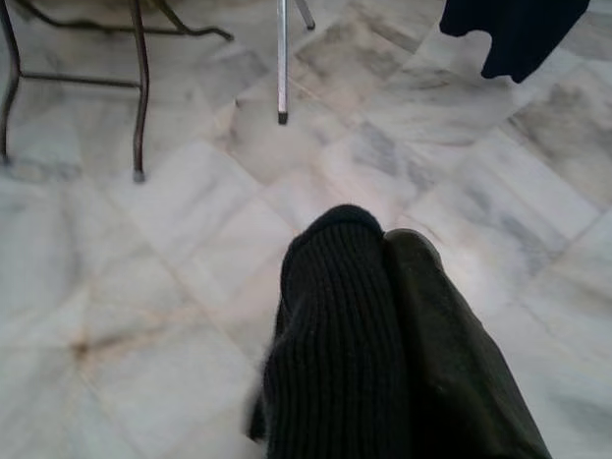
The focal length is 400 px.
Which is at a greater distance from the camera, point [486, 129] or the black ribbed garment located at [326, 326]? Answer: Point [486, 129]
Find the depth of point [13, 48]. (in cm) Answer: Roughly 97.3 cm
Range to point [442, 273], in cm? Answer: Roughly 7.8 cm
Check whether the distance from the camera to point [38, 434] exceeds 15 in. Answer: Yes
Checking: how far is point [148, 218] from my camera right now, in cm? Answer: Roughly 89.8 cm
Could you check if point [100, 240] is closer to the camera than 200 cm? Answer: Yes
